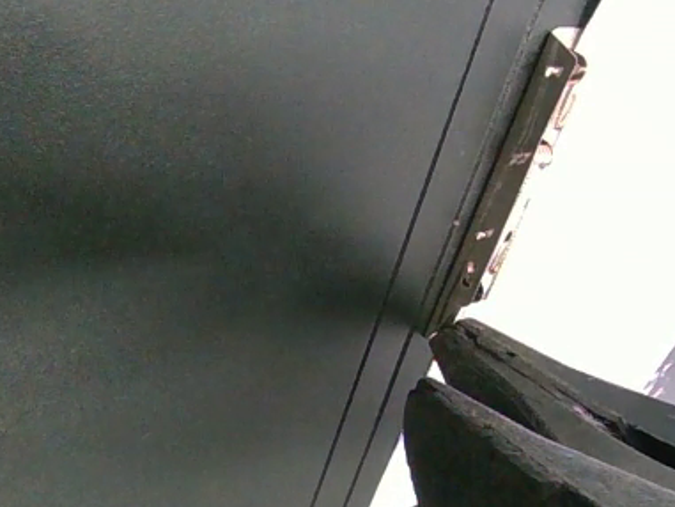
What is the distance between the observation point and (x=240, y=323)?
0.184m

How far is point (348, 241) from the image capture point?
19.6 centimetres

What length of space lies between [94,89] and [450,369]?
0.147 meters

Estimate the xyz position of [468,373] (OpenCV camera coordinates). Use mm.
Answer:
(37, 35, 230)

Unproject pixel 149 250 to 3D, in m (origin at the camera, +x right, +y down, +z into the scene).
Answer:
(-0.038, -0.001, 0.152)

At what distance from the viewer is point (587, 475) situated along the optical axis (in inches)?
3.90

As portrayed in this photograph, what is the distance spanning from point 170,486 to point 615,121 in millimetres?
174

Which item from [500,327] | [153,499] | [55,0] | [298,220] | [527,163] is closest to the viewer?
[55,0]

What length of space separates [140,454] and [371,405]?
90 millimetres

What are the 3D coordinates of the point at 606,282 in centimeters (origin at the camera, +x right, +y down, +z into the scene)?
(10.6, 1.2, 33.0)

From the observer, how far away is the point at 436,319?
25.0 centimetres

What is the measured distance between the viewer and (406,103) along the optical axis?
0.183m

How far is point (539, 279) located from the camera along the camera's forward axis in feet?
0.926

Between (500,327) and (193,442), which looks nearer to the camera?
(193,442)

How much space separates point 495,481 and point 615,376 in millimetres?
329

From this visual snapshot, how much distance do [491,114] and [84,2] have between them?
12.1cm

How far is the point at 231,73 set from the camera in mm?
143

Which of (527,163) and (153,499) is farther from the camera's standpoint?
(527,163)

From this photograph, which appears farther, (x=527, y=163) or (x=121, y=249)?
(x=527, y=163)

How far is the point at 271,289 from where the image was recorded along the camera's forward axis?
186mm

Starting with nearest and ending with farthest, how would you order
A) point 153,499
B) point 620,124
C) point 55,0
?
point 55,0, point 153,499, point 620,124

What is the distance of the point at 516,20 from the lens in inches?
7.64

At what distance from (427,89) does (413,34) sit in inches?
0.67
